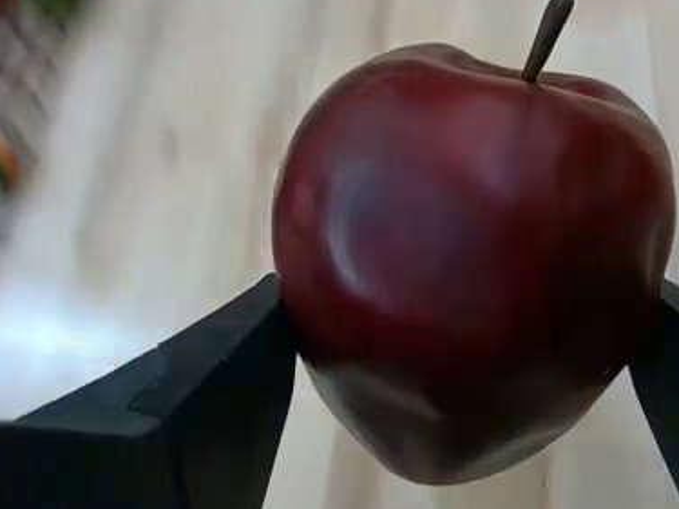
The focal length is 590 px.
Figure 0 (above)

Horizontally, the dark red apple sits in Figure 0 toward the right.
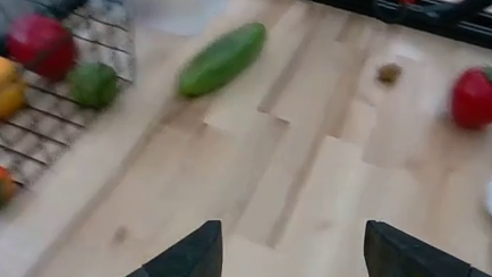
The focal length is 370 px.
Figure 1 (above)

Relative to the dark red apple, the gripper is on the right.
